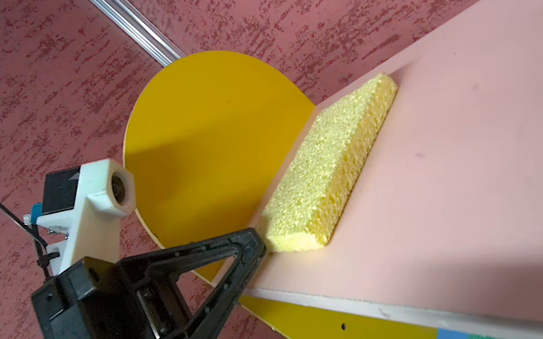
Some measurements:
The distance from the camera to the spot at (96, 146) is 64cm.
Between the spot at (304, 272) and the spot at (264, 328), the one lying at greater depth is the spot at (264, 328).
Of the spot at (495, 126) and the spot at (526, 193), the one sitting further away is the spot at (495, 126).
